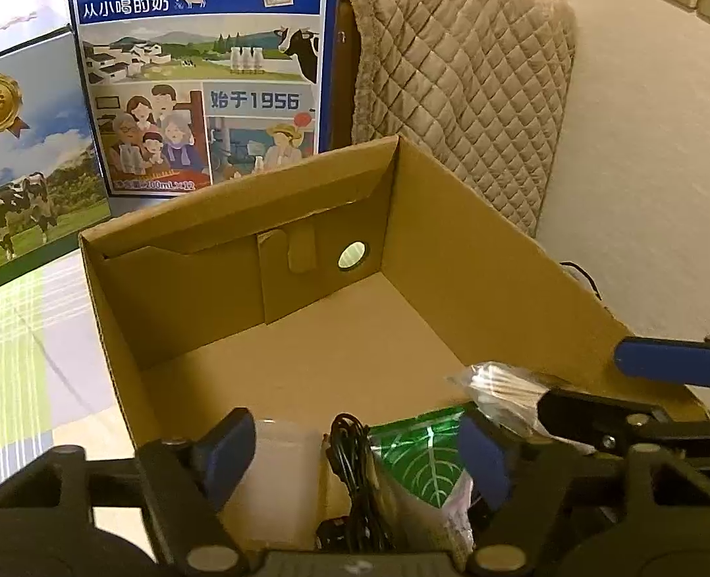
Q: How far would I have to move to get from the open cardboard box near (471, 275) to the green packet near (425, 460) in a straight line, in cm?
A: approx 11.8 centimeters
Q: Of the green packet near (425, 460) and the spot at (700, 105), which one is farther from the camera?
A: The spot at (700, 105).
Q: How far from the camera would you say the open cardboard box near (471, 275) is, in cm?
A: Approximately 30.7 centimeters.
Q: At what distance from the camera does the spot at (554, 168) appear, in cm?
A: Looks like 78.4 centimeters.
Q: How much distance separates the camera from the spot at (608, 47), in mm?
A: The spot at (608, 47) sits about 602 millimeters away.
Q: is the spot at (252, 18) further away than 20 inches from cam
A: no
